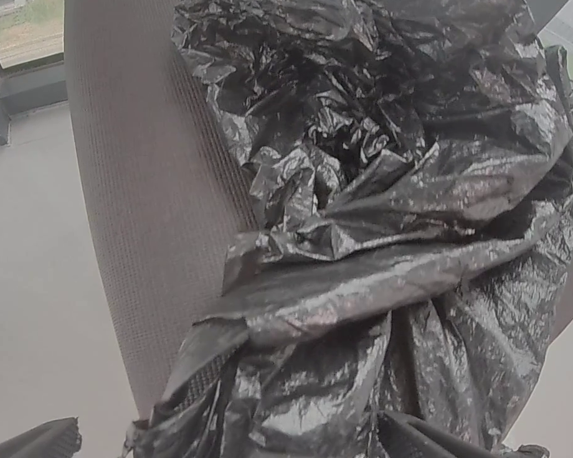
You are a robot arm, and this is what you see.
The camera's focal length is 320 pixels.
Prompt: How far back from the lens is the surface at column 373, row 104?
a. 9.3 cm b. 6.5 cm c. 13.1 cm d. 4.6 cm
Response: c

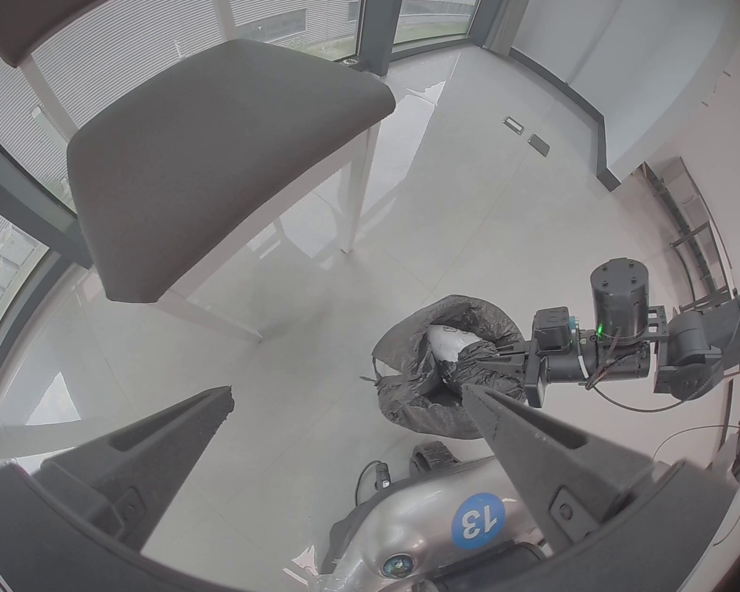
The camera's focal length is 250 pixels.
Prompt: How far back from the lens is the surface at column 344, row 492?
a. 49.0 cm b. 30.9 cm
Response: a

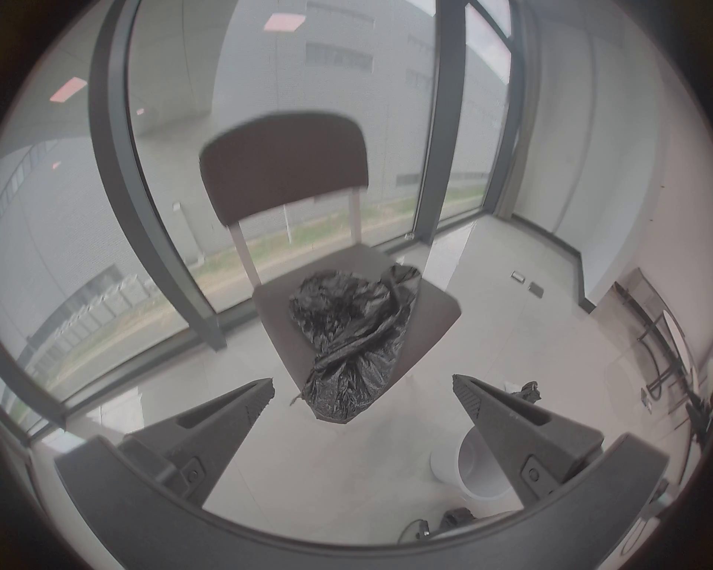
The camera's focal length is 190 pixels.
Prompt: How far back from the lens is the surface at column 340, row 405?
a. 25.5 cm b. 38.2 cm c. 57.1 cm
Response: a

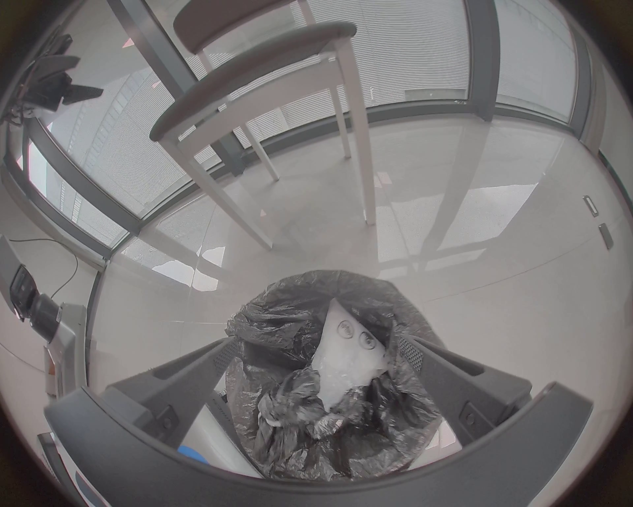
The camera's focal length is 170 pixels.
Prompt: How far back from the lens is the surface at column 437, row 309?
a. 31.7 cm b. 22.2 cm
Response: a

